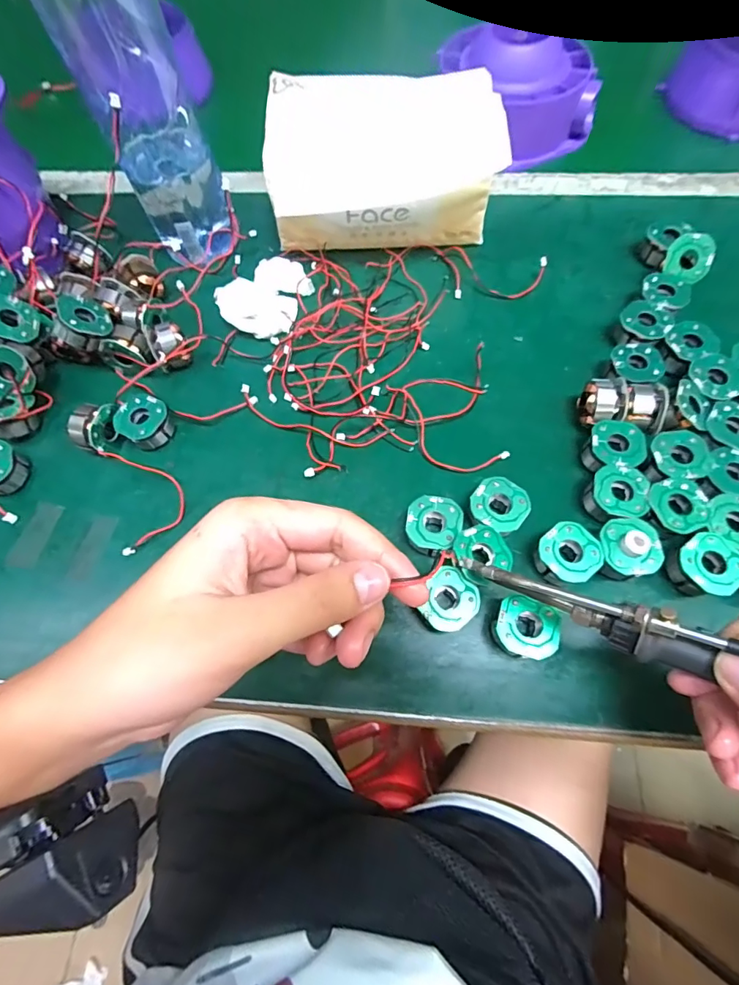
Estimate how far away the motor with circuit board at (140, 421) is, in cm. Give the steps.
Endpoints: (112, 421), (173, 421)
Real size ≈ 3.9 cm
Size in pixels = 173 - 112 = 61 px
Focal length ≈ 450 px
Distance from the camera = focal length × real size / size in pixels = 450 × 3.9 / 61 = 28.8 cm
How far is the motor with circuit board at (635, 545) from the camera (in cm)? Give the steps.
Endpoints: (602, 549), (663, 549)
Real size ≈ 3.3 cm
Size in pixels = 663 - 602 = 61 px
Distance from the camera = focal length × real size / size in pixels = 450 × 3.3 / 61 = 24.3 cm
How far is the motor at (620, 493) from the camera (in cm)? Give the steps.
Endpoints: (582, 496), (649, 496)
Real size ≈ 3.8 cm
Size in pixels = 649 - 582 = 67 px
Distance from the camera = focal length × real size / size in pixels = 450 × 3.8 / 67 = 25.5 cm
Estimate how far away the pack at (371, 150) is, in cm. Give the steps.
Endpoints: (262, 159), (511, 159)
Real size ≈ 18.2 cm
Size in pixels = 511 - 262 = 249 px
Distance from the camera = focal length × real size / size in pixels = 450 × 18.2 / 249 = 32.9 cm
